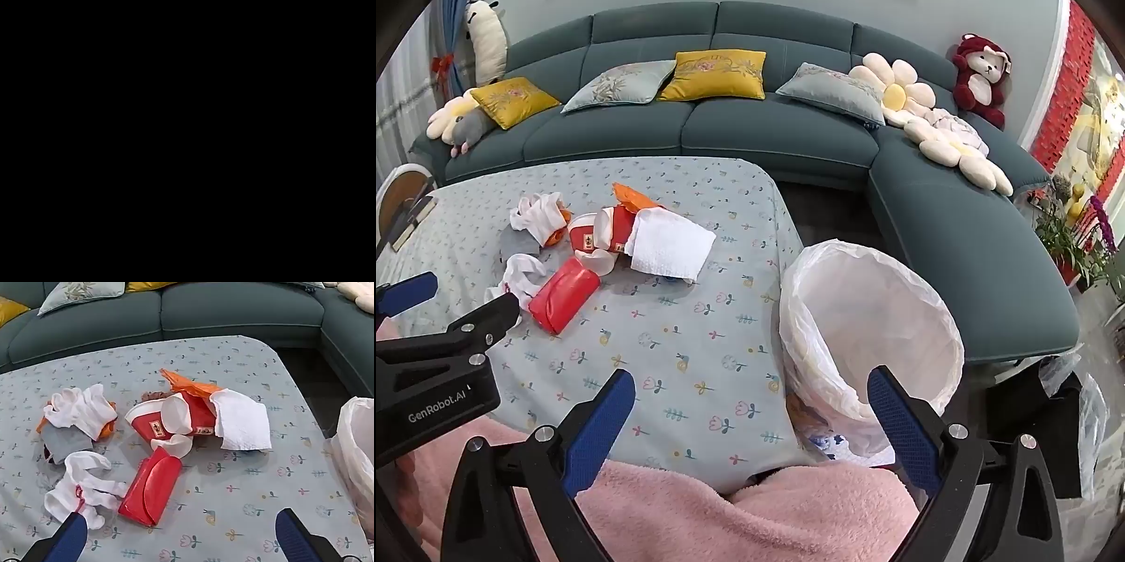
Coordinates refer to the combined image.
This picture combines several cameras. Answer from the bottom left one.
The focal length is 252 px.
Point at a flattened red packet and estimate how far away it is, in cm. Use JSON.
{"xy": [151, 488], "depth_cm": 29.0}
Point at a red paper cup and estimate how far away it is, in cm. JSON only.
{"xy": [160, 426], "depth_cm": 35.5}
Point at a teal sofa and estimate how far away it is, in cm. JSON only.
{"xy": [179, 306], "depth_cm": 87.2}
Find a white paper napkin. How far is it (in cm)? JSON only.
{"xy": [242, 419], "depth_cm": 32.8}
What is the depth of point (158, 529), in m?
0.289
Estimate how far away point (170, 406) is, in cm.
33.2
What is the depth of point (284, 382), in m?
0.439
